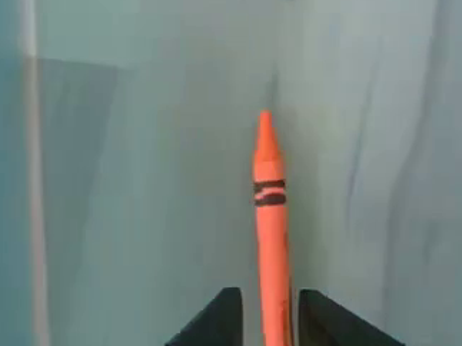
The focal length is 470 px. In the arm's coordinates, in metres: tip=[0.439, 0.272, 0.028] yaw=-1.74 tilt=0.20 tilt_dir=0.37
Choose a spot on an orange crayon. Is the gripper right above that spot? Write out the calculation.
Orange crayon: pixel (269, 259)
Spot straight below the gripper: (274, 286)
Error right in the picture ≈ -0.001 m
Error up in the picture ≈ 0.008 m
Picture right, in the arm's axes = (cos(yaw), sin(yaw)) = (cos(-1.74), sin(-1.74)) = (-0.168, -0.986)
Picture up, in the arm's axes = (-sin(yaw), cos(yaw)) = (0.986, -0.168)
Move = error right × picture right + error up × picture up = -0.001 × (-0.168, -0.986) + 0.008 × (0.986, -0.168) = (0.008, 0.000) m
Target = tip + move = (0.439, 0.272) + (0.008, 0.000) = (0.447, 0.272) m
Length of the move = √(0.008² + 0.000²) = 0.008 m
Lined up (within 0.02 m)? 0.008 < 0.02, so yes
